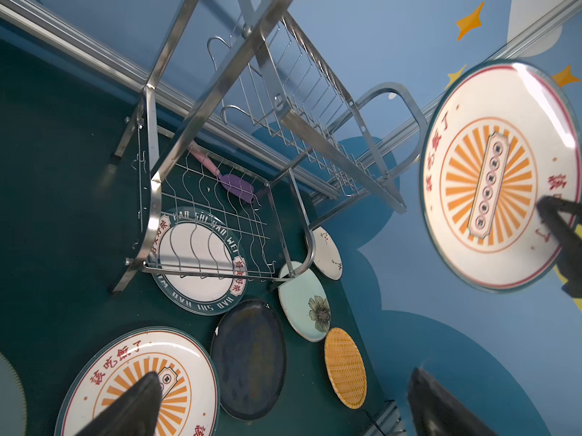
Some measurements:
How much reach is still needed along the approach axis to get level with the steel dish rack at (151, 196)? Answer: ~19.8cm
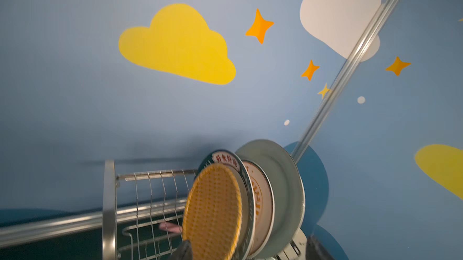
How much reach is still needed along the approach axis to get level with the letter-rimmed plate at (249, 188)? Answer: ~16.1cm
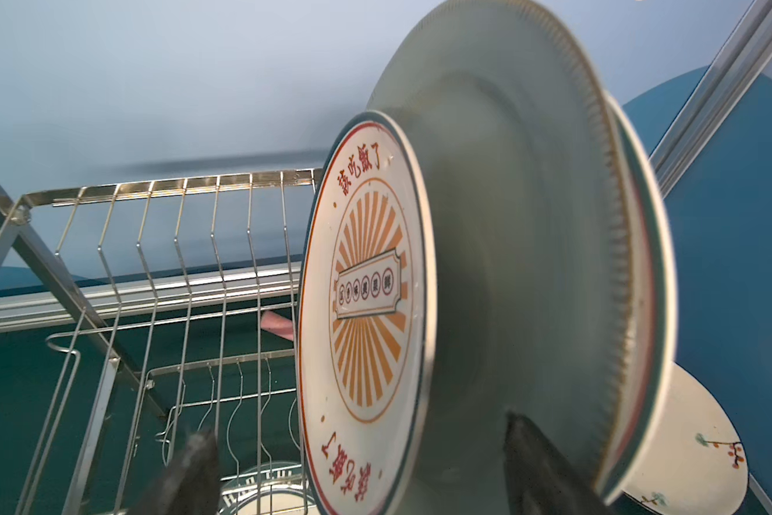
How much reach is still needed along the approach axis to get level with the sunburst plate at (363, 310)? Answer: ~7.6cm
